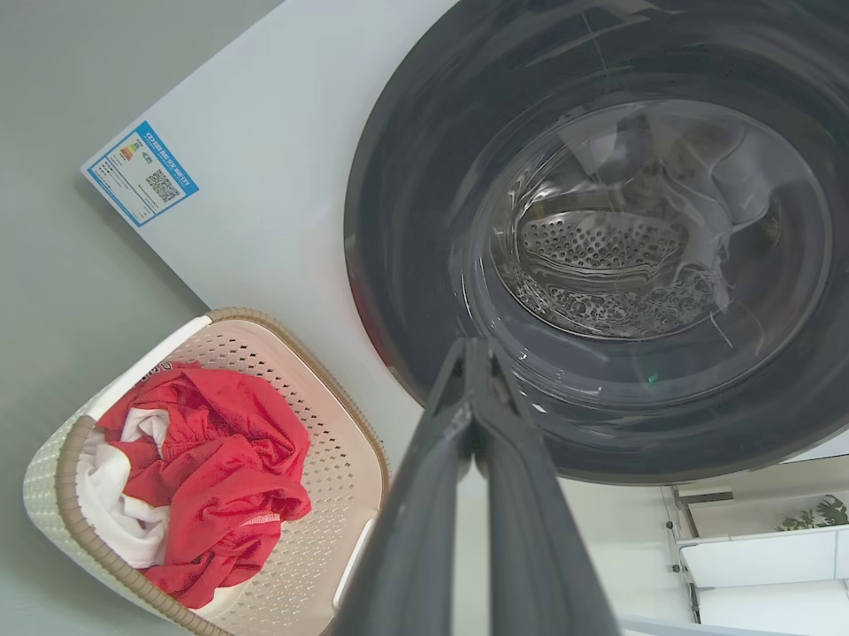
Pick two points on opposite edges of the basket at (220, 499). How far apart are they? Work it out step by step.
Actual size: about 25.2 cm
Opposite edges: (126, 597), (335, 381)
Size in the image = sqrt((335 - 126)^2 + (597 - 381)^2) = 301 px
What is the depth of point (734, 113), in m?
0.267
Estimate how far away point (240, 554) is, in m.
0.360
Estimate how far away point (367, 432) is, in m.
0.498
